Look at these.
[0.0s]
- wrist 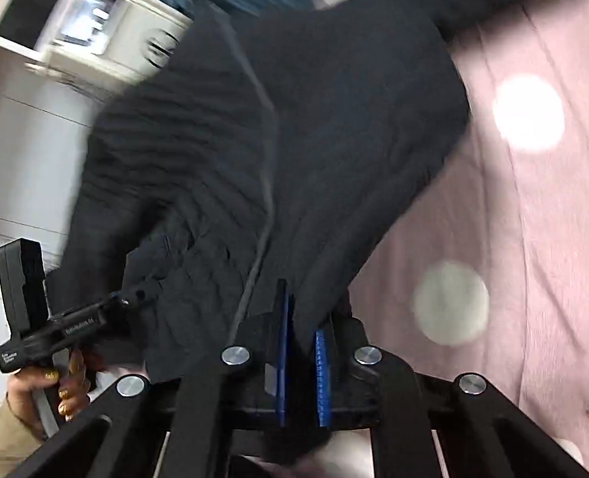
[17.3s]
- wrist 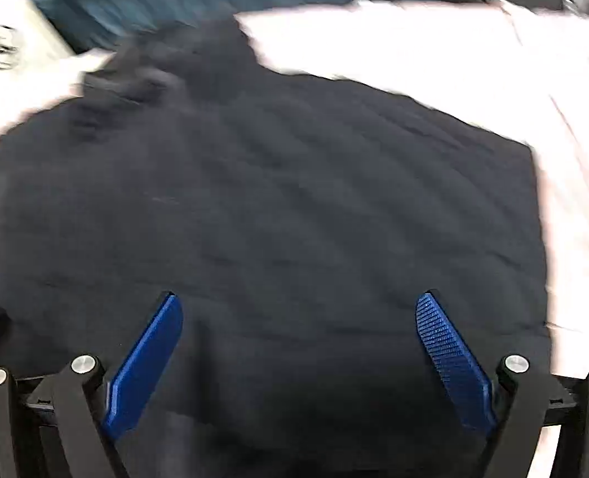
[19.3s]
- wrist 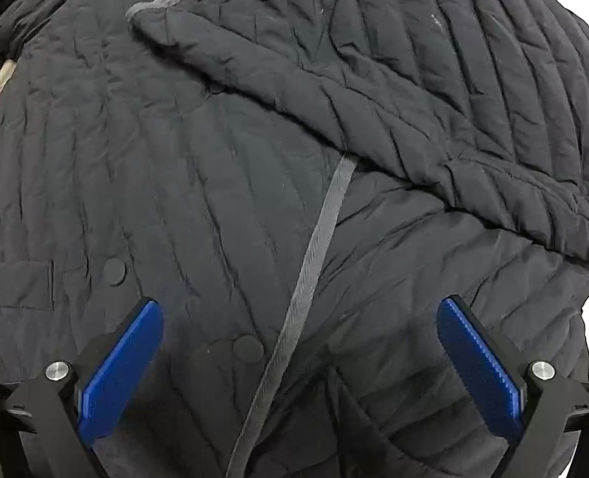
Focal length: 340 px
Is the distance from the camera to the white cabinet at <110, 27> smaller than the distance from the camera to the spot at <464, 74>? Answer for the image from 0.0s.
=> No.
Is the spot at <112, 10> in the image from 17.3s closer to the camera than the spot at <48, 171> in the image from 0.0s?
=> Yes.
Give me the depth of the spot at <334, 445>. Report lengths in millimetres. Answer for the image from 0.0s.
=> Roughly 304 millimetres.
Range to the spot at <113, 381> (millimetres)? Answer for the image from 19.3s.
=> Roughly 75 millimetres.
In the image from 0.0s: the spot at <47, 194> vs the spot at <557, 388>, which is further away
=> The spot at <47, 194>.
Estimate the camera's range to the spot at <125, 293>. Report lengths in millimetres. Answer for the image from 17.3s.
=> Roughly 211 millimetres.
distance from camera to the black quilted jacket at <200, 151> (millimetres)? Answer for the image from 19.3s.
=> Roughly 181 millimetres.
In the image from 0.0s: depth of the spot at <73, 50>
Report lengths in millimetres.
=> Roughly 890 millimetres.
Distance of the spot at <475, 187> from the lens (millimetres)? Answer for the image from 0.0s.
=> Roughly 249 millimetres.
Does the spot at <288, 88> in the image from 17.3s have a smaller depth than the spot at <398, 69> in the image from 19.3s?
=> No.
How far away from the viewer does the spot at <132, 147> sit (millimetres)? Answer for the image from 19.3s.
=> Roughly 181 millimetres.
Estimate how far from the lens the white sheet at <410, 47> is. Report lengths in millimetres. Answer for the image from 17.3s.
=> Roughly 275 millimetres.
